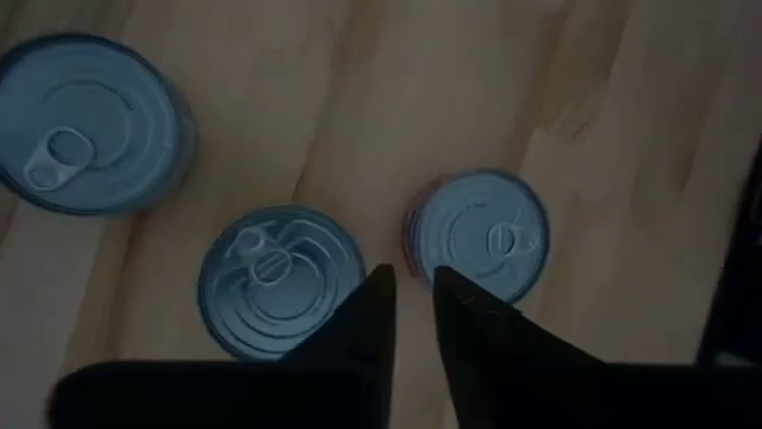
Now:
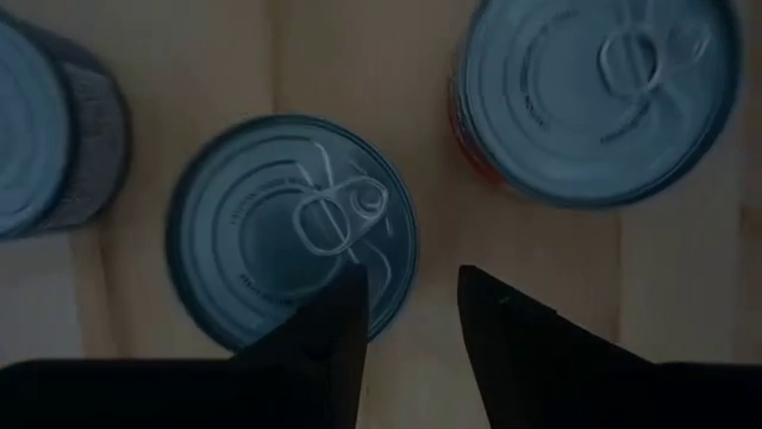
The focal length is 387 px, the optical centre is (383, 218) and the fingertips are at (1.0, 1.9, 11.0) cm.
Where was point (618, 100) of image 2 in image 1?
[491, 257]
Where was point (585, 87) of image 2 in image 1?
[477, 245]
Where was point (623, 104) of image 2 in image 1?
[493, 260]
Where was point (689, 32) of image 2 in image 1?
[531, 236]
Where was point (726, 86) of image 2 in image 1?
[539, 267]
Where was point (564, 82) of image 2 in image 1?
[468, 240]
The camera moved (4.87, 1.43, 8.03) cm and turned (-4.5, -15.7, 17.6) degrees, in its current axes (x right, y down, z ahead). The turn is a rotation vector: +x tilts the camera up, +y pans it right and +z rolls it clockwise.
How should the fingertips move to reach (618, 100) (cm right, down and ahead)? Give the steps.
Match in image 1: (491, 257)
Lens distortion: small
With the camera's turn undone = (491, 257) rotated by (4.5, 15.7, -17.6) degrees = (619, 173)
Disparity in y = 173 - 100 = 73 px
Pixels from centre = 173 - 218 = -45 px
Depth = (focal length * move down - pixels from centre * move ahead) / disparity = (387 * 1.43 - (-45) * 8.03) / 73 = (553.41 - (-361.35)) / 73 = 914.76 / 73 = 12.5 cm
Right of the camera = (x - centre x) * depth / focal length = (618 - 383) * 12.5 / 387 = 7.6 cm
Down from the camera = (y - centre y) * depth / focal length = (100 - 218) * 12.5 / 387 = -3.8 cm
Offset = (right, down, depth) - fingertips = (7.6, -3.8, 12.5) - (1.0, 1.9, 11.0) = (6.6, -5.7, 1.5) cm
If I closed now, would that point be between the fingertips? no
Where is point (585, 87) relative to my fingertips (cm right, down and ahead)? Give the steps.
Match in image 1: (477, 245)
Lens distortion: small
With the camera's turn undone = (477, 245) rotated by (4.5, 15.7, -17.6) degrees = (599, 166)
Disparity in y = 166 - 87 = 79 px
Pixels from centre = 166 - 218 = -52 px
Depth = (focal length * move down - pixels from centre * move ahead) / disparity = (387 * 1.43 - (-52) * 8.03) / 79 = (553.41 - (-417.56)) / 79 = 970.97 / 79 = 12.3 cm
Right of the camera = (x - centre x) * depth / focal length = (585 - 383) * 12.3 / 387 = 6.4 cm
Down from the camera = (y - centre y) * depth / focal length = (87 - 218) * 12.3 / 387 = -4.2 cm
Offset = (right, down, depth) - fingertips = (6.4, -4.2, 12.3) - (1.0, 1.9, 11.0) = (5.4, -6.1, 1.3) cm
If I closed now, would that point be between the fingertips? no
